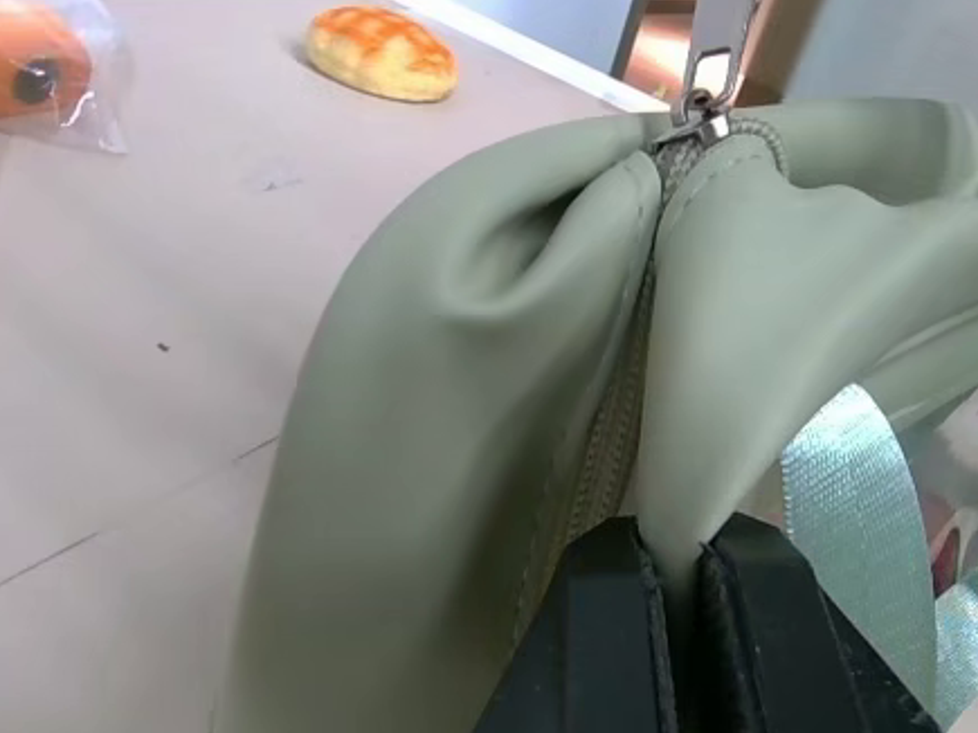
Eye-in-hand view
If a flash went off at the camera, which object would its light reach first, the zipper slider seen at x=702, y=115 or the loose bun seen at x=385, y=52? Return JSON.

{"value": "the zipper slider"}

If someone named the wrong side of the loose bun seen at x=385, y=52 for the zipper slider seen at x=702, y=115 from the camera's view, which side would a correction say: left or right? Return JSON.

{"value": "right"}

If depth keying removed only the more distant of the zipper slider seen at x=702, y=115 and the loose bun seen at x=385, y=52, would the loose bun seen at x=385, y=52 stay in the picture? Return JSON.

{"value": "no"}

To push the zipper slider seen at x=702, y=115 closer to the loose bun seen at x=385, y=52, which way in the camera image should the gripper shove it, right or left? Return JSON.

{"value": "left"}

